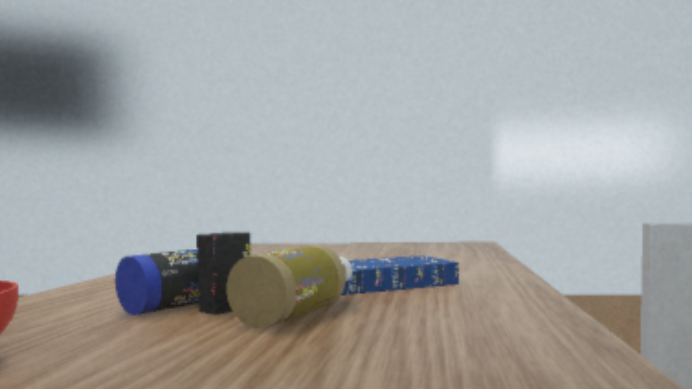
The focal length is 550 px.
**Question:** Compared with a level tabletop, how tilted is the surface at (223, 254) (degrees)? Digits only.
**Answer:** 90

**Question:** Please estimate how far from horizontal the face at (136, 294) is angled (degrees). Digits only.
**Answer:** 89

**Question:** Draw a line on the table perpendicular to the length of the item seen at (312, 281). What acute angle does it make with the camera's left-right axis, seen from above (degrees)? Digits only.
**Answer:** 28

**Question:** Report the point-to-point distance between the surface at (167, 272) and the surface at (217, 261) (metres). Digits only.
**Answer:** 0.05

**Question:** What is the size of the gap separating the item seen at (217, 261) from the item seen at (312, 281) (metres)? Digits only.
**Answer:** 0.03

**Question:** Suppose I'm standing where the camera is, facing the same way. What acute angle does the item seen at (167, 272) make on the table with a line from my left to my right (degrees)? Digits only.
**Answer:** 50

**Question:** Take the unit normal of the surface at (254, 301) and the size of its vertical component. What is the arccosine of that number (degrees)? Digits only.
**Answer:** 90

